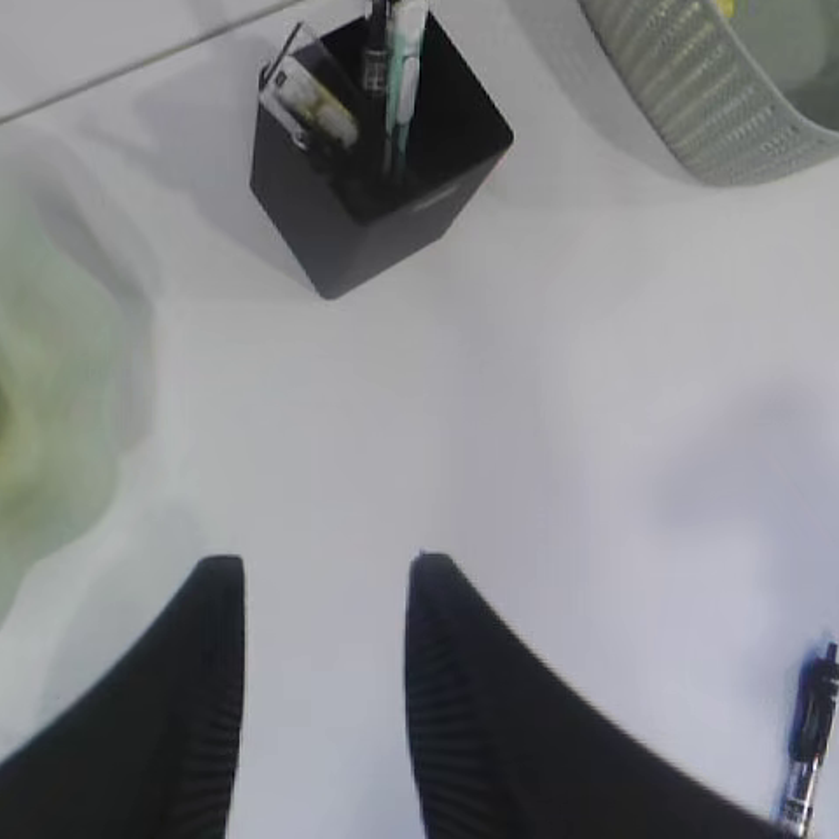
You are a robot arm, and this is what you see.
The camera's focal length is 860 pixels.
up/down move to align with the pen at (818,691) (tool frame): down by 204 millimeters
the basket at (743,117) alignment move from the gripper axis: right by 188 millimeters / up by 47 millimeters
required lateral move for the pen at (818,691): right
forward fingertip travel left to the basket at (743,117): 305 millimeters
